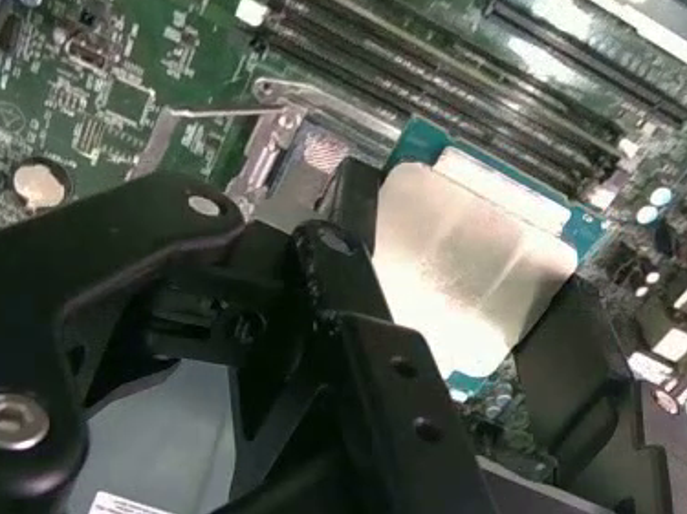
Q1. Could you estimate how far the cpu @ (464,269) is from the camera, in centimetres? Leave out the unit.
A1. 14.0

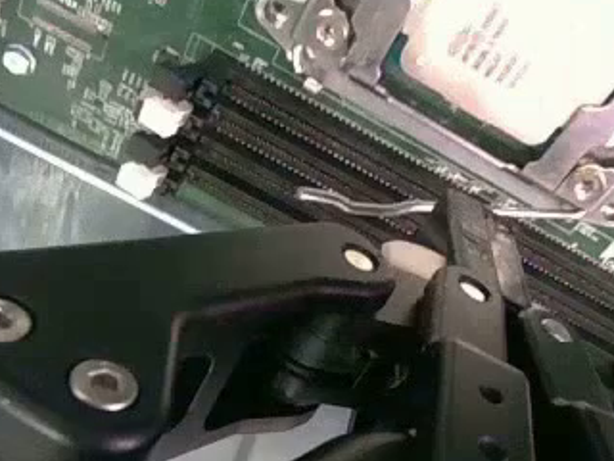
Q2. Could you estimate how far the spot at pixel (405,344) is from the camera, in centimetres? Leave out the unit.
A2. 11.1

